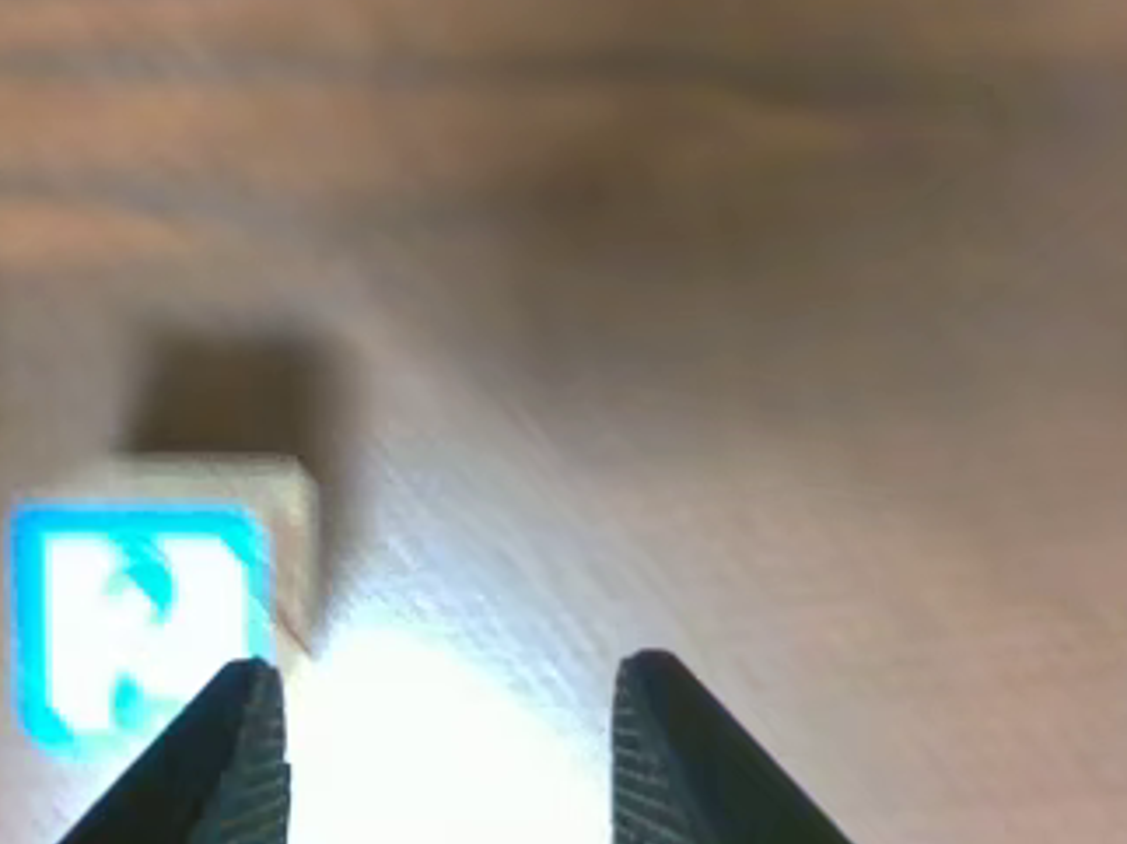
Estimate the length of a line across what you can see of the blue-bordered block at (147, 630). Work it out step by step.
Actual size ≈ 3.0 cm
Edge pixels: (15, 630), (271, 630)
Apparent size = 271 − 15 = 256 px
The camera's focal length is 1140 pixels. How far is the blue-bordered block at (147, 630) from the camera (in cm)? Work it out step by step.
Distance = focal length × actual size ÷ apparent size = 1140 × 3.0 ÷ 256 = 13.4 cm
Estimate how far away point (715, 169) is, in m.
0.153
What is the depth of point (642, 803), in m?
0.076
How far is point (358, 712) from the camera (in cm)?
16.2
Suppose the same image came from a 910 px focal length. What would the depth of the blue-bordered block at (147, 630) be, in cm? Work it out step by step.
Distance = focal length × actual size ÷ apparent size = 910 × 3.0 ÷ 256 = 10.7 cm
